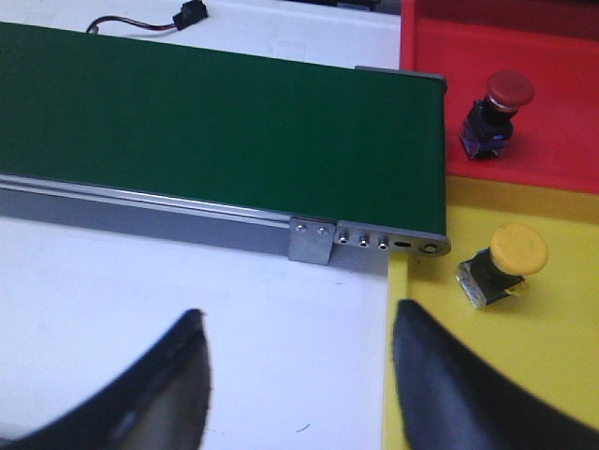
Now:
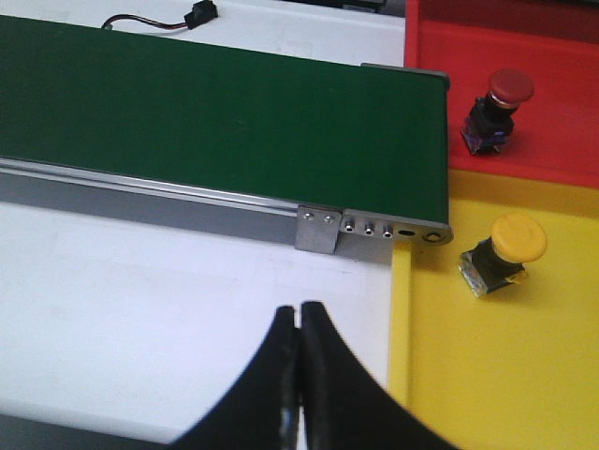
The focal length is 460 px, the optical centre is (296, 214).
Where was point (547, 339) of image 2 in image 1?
[549, 352]
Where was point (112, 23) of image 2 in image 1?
[98, 26]
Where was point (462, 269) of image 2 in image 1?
[461, 279]
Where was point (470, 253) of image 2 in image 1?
[468, 263]
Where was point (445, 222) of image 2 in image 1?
[442, 233]
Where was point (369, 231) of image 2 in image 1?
[364, 242]
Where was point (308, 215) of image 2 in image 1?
[301, 226]
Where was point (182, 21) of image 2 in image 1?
[171, 22]
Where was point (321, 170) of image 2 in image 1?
[314, 179]
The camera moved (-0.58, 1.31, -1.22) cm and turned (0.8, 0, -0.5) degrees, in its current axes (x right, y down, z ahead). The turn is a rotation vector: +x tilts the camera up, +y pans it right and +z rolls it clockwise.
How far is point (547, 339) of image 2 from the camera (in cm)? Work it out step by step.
In image 1: (549, 352)
Lens distortion: small
Corrected for the turn = (549, 352) rotated by (-0.8, 0, 0.5) degrees = (549, 361)
Disparity in y = 361 - 339 = 22 px
Pixels from centre = 361 - 214 = 147 px
Depth = (focal length * move down - pixels from centre * move ahead) / disparity = (460 * 1.31 - 147 * (-1.22)) / 22 = (602.6 - (-179.34)) / 22 = 781.94 / 22 = 35.5 cm
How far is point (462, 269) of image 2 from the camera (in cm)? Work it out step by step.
In image 1: (461, 279)
Lens distortion: small
Corrected for the turn = (461, 279) rotated by (-0.8, 0, 0.5) degrees = (461, 287)
Disparity in y = 287 - 269 = 18 px
Pixels from centre = 287 - 214 = 73 px
Depth = (focal length * move down - pixels from centre * move ahead) / disparity = (460 * 1.31 - 73 * (-1.22)) / 18 = (602.6 - (-89.06)) / 18 = 691.66 / 18 = 38.4 cm
